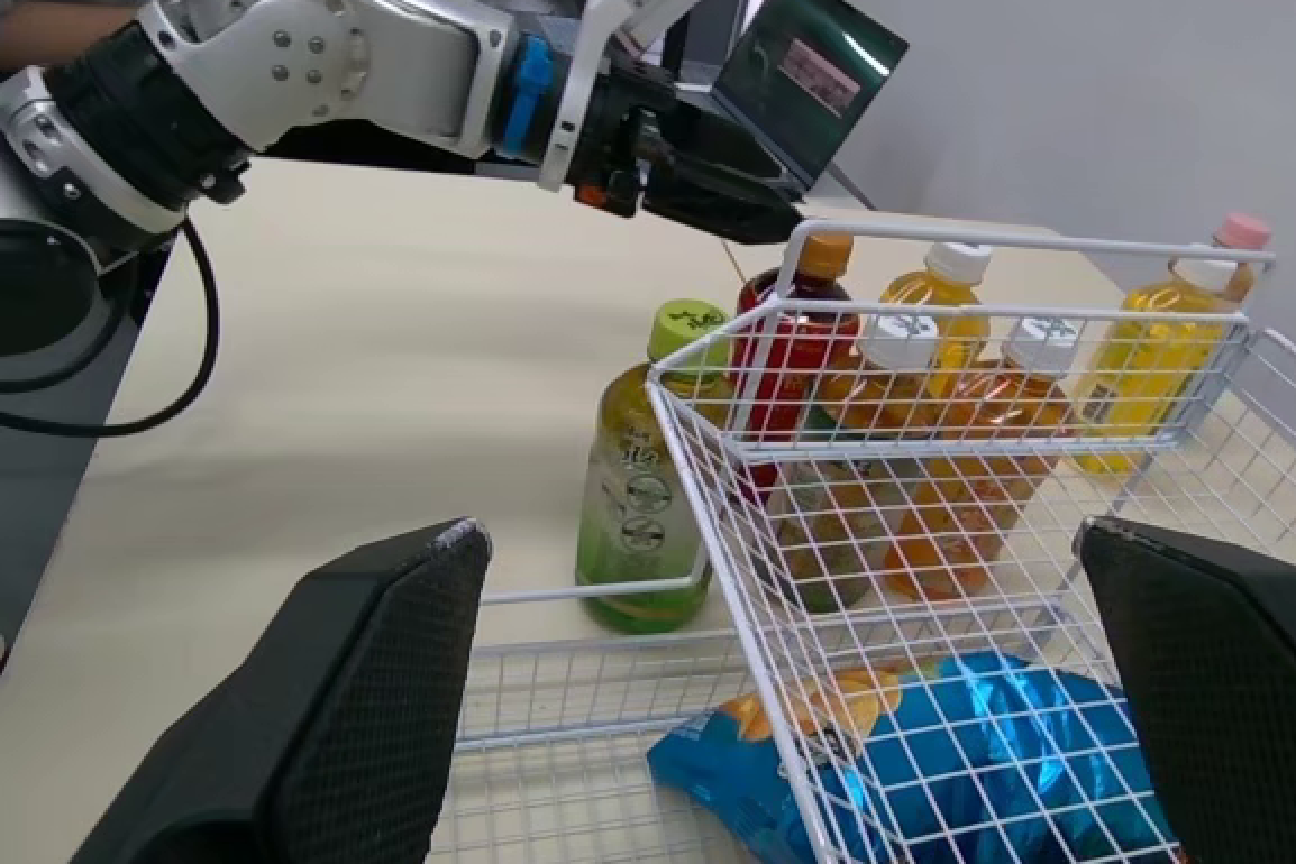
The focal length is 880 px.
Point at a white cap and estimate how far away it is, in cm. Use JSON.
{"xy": [1041, 346], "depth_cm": 35.1}
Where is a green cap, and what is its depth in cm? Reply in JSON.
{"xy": [686, 319], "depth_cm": 30.4}
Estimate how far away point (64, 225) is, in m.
0.300
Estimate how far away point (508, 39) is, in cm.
33.0
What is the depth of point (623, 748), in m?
0.343
